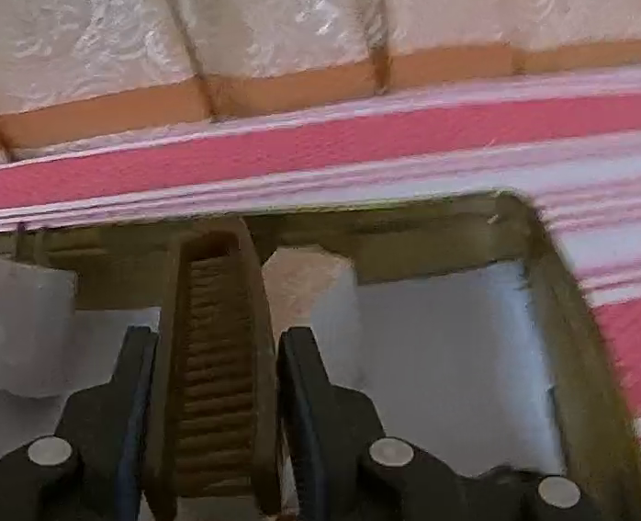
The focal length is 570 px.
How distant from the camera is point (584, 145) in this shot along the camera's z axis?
0.294 m

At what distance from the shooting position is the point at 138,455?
87mm

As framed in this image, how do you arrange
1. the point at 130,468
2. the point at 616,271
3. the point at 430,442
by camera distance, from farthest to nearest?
the point at 616,271 > the point at 430,442 > the point at 130,468

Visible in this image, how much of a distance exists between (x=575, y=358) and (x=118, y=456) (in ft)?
0.420

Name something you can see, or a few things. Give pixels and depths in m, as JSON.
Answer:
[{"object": "brown comb", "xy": [217, 372], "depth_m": 0.114}]

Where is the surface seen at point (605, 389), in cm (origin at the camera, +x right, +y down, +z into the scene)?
(7.3, 3.4, 12.9)

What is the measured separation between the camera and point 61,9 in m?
0.290

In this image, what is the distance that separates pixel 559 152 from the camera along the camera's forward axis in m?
0.293

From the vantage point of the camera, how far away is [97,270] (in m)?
0.207

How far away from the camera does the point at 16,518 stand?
6.1 cm

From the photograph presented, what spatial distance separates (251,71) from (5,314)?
226 millimetres

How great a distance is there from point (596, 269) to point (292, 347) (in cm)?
16.8

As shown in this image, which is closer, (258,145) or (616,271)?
(616,271)

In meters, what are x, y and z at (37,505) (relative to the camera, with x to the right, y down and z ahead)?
(-0.036, 0.035, 0.065)

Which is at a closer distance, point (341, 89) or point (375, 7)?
point (375, 7)

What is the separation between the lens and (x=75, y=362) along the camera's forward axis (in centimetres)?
20.3

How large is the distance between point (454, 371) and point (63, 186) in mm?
257

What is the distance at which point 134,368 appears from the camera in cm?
10.3
